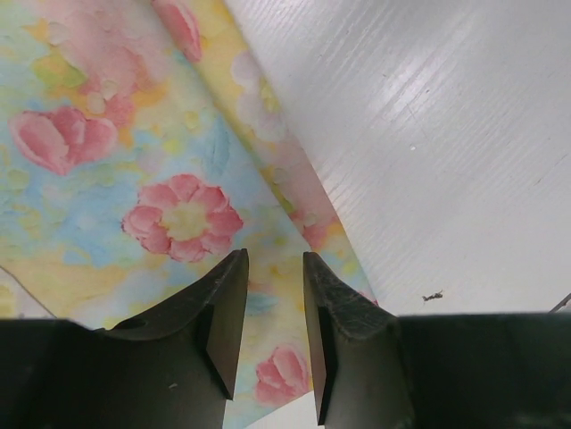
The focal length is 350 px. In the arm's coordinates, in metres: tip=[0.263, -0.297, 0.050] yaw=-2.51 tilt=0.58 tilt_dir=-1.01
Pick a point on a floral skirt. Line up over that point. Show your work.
Floral skirt: pixel (134, 134)
Where the gripper would land: (273, 233)
Error right in the picture ≈ -0.061 m
Error up in the picture ≈ 0.051 m
Picture right, in the arm's axes = (cos(yaw), sin(yaw)) = (cos(-2.51), sin(-2.51)) = (-0.807, -0.590)
Picture up, in the arm's axes = (-sin(yaw), cos(yaw)) = (0.590, -0.807)
Move = error right × picture right + error up × picture up = -0.061 × (-0.807, -0.590) + 0.051 × (0.590, -0.807) = (0.079, -0.005) m
Goal = tip + move = (0.263, -0.297) + (0.079, -0.005) = (0.342, -0.302) m
Length of the move = √(0.079² + (-0.005)²) = 0.079 m
Lined up before moving (within 0.02 m)? 0.079 ≥ 0.02, so no
